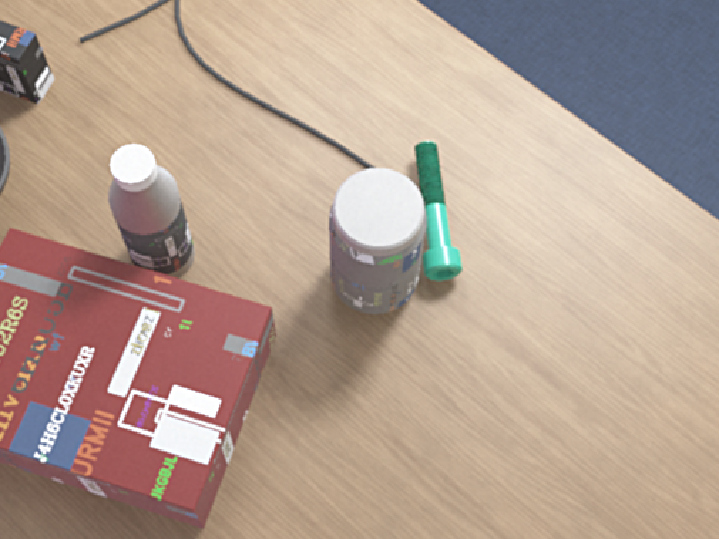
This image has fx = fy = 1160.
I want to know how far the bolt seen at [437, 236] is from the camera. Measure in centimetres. 92.7
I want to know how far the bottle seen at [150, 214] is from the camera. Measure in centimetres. 83.2
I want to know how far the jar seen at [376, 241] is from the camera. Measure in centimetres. 81.5
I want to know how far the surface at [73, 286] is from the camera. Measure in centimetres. 86.5
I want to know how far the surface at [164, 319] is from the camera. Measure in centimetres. 85.5
